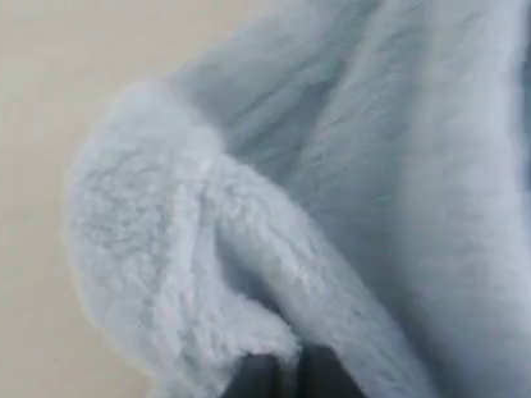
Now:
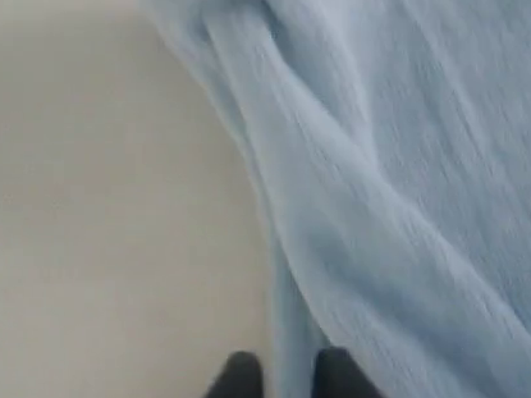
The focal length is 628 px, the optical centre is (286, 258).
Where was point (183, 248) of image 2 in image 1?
out of view
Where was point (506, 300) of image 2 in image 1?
out of view
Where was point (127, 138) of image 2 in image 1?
out of view
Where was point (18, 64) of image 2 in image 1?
out of view
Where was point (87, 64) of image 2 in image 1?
out of view
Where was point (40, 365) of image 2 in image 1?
out of view
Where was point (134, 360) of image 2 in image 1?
out of view
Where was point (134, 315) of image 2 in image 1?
out of view
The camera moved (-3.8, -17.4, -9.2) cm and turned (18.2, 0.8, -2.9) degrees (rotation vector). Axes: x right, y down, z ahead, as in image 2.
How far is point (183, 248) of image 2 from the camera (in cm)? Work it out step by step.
Match in image 1: out of view, so can't triangulate
Depth by eye ≈ 27.1 cm
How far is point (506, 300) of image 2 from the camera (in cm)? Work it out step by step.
Match in image 1: out of view, so can't triangulate
Depth by eye ≈ 26.4 cm
